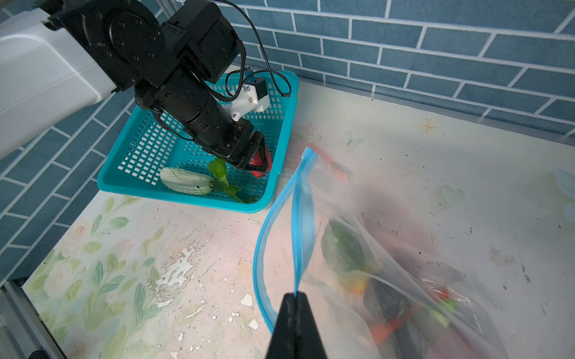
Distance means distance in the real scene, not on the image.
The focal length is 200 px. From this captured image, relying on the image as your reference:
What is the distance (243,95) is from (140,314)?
412 millimetres

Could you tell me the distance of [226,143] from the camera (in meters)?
0.291

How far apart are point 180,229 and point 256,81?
1.034ft

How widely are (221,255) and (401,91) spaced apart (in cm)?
49.1

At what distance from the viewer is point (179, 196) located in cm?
33.3

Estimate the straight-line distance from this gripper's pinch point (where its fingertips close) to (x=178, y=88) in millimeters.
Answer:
228

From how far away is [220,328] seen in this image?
1.103ft

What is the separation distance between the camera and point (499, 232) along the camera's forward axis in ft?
1.017

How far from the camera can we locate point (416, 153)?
0.385 meters

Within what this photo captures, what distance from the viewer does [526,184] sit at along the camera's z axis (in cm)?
32.8

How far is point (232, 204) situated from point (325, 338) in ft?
0.722

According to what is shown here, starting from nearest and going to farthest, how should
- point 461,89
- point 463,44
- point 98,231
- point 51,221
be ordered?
point 463,44 < point 461,89 < point 98,231 < point 51,221

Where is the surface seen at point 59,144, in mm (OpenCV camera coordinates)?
(-534, -94, 465)

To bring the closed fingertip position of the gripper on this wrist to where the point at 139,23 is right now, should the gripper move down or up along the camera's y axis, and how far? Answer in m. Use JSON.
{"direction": "up", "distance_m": 0.178}

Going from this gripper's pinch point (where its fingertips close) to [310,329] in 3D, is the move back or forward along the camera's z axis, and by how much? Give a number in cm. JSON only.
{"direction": "back", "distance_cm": 2.3}

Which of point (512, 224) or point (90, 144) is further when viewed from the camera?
point (90, 144)

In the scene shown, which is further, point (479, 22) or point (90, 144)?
point (90, 144)

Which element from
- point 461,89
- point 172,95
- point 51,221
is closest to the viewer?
point 172,95

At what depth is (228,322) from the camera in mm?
337

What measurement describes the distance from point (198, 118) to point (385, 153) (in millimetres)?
333

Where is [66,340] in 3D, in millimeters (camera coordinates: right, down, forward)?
(-429, 270, 383)

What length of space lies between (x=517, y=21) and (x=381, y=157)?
0.779 feet

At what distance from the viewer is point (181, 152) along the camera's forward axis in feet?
1.646

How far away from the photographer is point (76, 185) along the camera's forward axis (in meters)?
0.515

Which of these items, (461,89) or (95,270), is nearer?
(461,89)

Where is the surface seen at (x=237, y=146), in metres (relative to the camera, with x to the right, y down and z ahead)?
(-0.078, -0.056, 0.291)

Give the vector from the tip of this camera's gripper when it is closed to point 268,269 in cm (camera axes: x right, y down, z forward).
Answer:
(-4.1, 8.4, 26.2)
